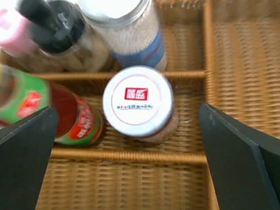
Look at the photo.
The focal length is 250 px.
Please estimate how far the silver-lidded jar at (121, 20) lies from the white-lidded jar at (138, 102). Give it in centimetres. 7.1 centimetres
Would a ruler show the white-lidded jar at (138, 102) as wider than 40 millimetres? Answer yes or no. yes
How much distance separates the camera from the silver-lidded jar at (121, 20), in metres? 0.192 metres
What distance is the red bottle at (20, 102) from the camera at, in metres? 0.177 metres
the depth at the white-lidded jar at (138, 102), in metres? 0.215 metres
